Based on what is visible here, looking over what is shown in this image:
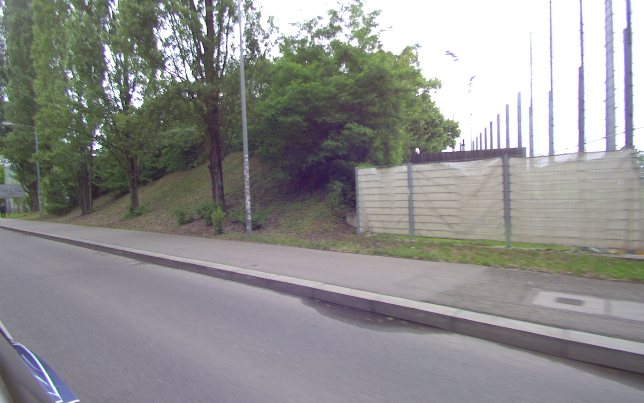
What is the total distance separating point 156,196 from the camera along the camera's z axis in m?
25.9

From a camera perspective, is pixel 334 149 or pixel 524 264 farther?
pixel 334 149

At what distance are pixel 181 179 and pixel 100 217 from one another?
666cm

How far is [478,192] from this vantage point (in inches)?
347

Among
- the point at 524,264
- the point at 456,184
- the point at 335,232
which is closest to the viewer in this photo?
the point at 524,264

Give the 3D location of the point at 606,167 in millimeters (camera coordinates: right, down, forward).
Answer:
(5817, -670, 7149)

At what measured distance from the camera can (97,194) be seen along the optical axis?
35.9m

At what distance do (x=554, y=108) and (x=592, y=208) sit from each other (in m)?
5.51

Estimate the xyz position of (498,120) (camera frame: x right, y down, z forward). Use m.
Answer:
(10.53, -4.69, 20.72)

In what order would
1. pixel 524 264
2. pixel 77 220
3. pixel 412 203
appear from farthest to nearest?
1. pixel 77 220
2. pixel 412 203
3. pixel 524 264

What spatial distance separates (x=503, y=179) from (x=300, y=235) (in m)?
6.27

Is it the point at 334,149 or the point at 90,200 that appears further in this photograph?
the point at 90,200

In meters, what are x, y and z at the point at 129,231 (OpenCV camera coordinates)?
(-9.17, 1.39, 16.57)

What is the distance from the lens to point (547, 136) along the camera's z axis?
12.6m

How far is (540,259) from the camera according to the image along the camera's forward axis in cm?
657

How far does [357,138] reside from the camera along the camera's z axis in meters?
13.4

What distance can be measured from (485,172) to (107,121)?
21796 millimetres

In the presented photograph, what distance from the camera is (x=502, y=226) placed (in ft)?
27.8

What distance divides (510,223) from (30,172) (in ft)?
165

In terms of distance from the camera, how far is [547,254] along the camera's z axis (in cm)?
726

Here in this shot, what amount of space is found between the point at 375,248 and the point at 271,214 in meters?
7.26

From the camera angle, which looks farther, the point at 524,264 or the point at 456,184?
the point at 456,184

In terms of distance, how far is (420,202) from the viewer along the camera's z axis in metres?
9.75
